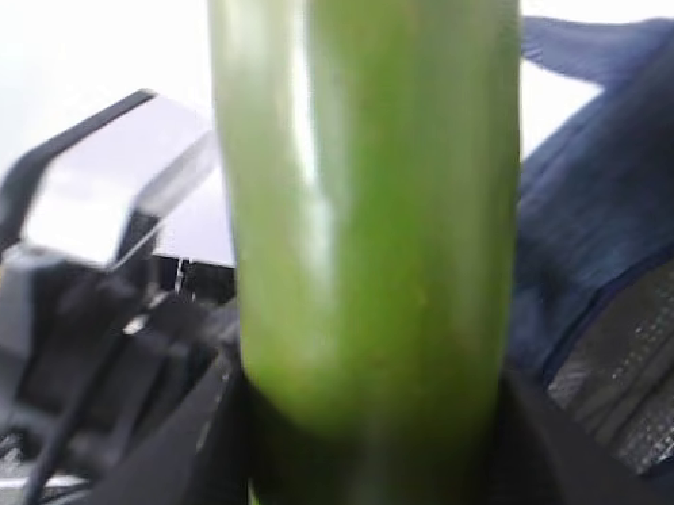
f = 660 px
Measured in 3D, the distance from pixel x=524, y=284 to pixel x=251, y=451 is 9.0 centimetres.
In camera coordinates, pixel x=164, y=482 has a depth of 7.9 centimetres.
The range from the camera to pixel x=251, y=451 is 10.5 centimetres.
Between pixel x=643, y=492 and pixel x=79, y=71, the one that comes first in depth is pixel x=643, y=492.
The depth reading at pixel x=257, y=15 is 7.8 centimetres.
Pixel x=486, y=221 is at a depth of 8.7 centimetres.
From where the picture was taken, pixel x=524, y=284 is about 16.7 centimetres away.
